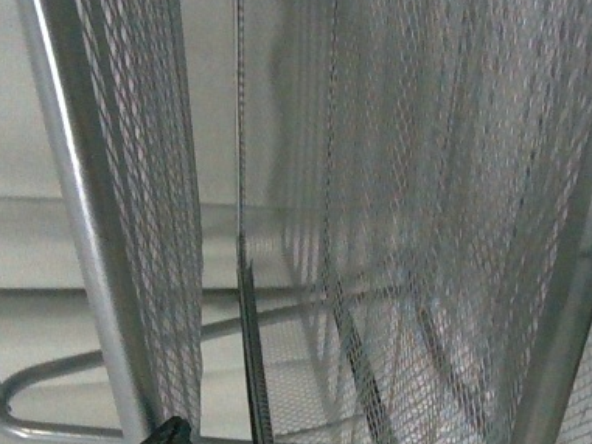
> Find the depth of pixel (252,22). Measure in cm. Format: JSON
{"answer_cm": 38.9}
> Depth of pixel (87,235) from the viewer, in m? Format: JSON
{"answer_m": 0.089}
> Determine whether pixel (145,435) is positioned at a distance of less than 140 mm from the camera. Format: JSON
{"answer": true}
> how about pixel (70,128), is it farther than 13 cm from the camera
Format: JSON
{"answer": false}
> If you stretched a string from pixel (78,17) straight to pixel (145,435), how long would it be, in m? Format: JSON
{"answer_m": 0.064}
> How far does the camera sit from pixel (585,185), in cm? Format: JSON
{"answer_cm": 7.7}
